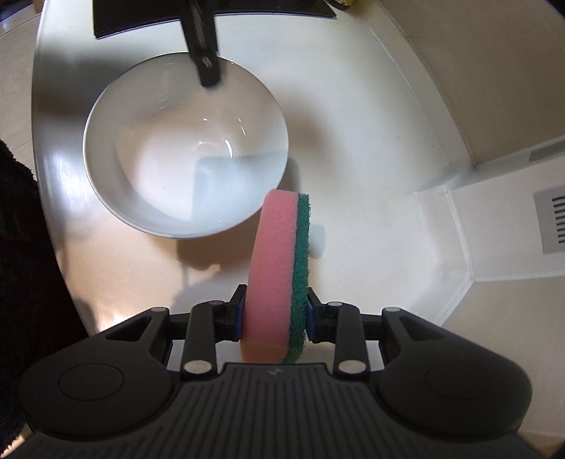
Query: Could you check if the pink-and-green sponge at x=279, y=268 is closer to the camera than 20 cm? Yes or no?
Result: yes
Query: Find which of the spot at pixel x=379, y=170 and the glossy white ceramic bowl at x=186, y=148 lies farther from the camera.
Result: spot at pixel x=379, y=170
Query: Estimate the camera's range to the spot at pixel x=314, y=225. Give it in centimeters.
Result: 31.4
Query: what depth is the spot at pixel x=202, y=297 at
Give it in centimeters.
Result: 25.9
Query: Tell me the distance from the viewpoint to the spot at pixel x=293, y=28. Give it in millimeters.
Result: 348
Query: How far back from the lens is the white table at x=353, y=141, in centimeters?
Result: 35.3
